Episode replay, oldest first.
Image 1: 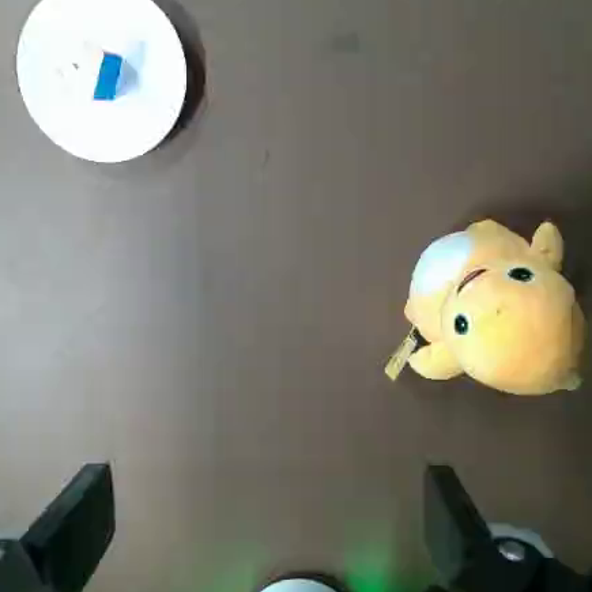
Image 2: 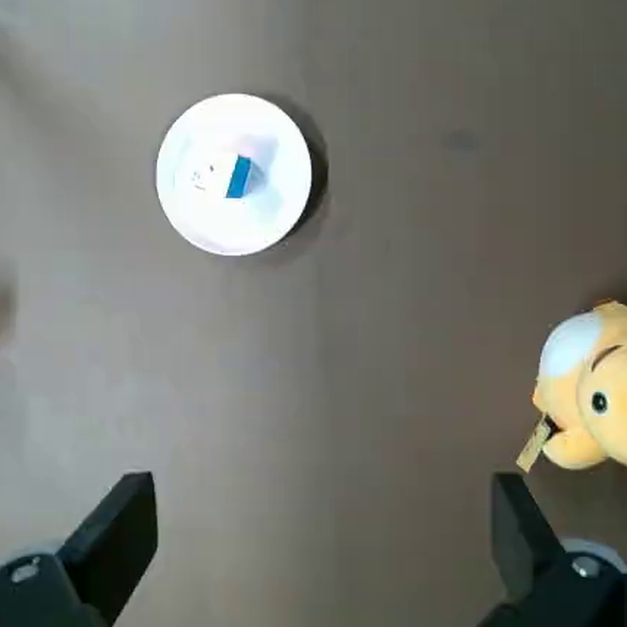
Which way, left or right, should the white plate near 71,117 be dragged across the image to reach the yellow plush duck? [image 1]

right

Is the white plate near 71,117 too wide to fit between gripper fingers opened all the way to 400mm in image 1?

no

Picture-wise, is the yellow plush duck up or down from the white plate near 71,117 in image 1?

down

